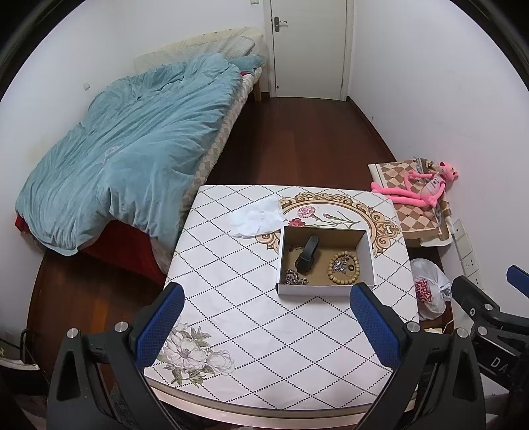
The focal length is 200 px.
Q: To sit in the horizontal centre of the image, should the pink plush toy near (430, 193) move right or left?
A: left
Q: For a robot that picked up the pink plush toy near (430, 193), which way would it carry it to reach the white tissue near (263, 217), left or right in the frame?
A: left
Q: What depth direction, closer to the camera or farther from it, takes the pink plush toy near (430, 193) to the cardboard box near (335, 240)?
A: closer
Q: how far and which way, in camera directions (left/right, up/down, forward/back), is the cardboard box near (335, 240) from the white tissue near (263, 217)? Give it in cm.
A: right: 15.1; down: 5.2; back: 7.3
